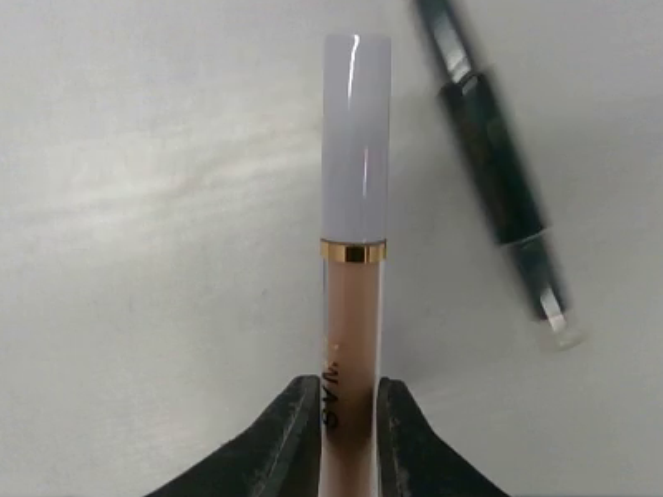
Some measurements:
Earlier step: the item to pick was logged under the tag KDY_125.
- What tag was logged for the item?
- The item was logged under the tag KDY_125.
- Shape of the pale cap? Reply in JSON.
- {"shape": "cylindrical"}
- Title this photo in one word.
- Cosmetics
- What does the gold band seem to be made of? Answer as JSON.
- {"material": "shiny metal or metallic plastic"}
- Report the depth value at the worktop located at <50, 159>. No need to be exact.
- 20cm
